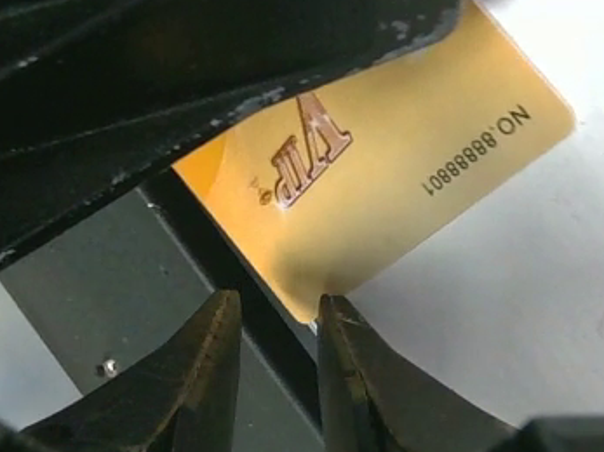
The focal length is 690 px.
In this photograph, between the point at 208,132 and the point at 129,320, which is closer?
the point at 208,132

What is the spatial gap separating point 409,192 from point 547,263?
2.7 cm

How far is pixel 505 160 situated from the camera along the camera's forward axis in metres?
0.11

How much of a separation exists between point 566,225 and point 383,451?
0.06m

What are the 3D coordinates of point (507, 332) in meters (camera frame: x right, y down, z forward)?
(0.037, 0.019, 0.125)

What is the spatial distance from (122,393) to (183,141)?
1.32 inches

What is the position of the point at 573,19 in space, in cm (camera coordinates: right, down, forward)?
(3.6, -2.8, 9.1)

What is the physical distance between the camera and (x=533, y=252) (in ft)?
0.37

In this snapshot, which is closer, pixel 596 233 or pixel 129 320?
pixel 596 233

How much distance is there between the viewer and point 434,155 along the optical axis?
11.7cm

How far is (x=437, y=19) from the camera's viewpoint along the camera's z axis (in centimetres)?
8.5

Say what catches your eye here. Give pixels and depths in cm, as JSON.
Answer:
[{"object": "dark rail", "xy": [114, 303], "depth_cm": 22.8}, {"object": "gold credit card", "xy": [418, 179], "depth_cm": 12.1}]

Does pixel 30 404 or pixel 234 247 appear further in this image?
pixel 30 404

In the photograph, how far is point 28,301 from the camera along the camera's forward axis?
283 mm

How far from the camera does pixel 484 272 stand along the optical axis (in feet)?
0.40

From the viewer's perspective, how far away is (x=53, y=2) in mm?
64

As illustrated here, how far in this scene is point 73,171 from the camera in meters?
0.08
